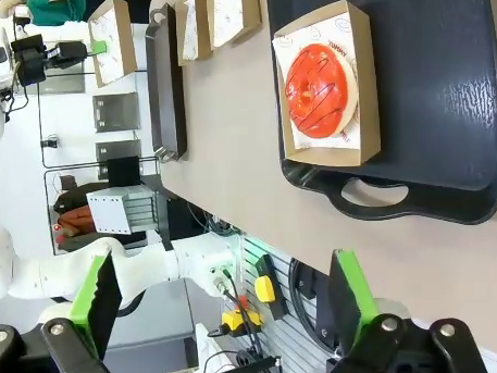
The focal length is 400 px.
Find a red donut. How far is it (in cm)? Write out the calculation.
Position in the image: (320, 91)
Edge pixels: (320, 44), (320, 137)
Size in pixels = 137 - 44 = 93 px
Real size ≈ 9.2 cm
Depth = focal length · real size / size in pixels = 400 · 9.2 / 93 = 39.6 cm
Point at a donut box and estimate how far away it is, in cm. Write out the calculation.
Position in the image: (323, 50)
Edge pixels: (319, 9), (334, 165)
Size in pixels = √((334 - 319)² + (165 - 9)²) = 157 px
Real size ≈ 15.0 cm
Depth = focal length · real size / size in pixels = 400 · 15.0 / 157 = 38.2 cm
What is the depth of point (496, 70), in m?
0.203
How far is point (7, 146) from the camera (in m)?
3.908
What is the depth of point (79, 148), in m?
4.201
